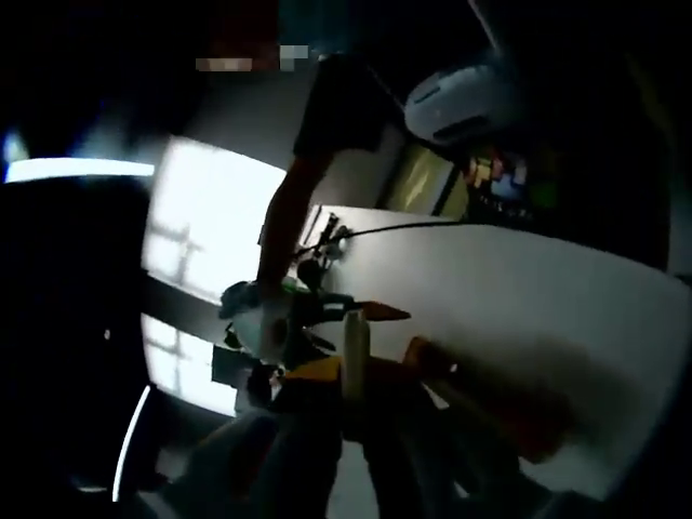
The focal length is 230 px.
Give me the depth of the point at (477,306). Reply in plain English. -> The point at (477,306) sits 0.235 m from the camera.
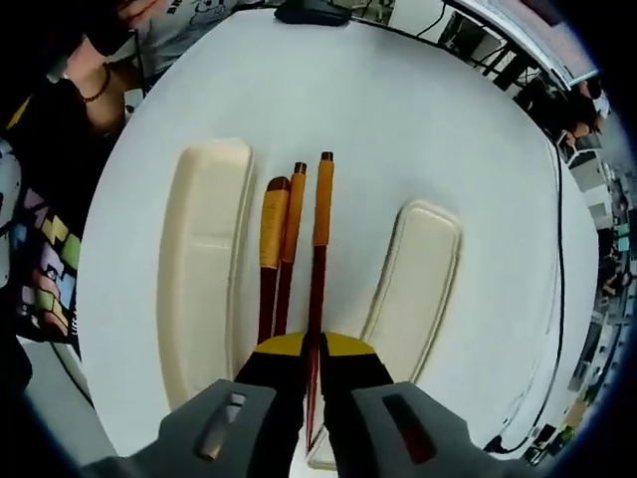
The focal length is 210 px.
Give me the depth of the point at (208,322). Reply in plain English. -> The point at (208,322) sits 0.114 m from the camera.
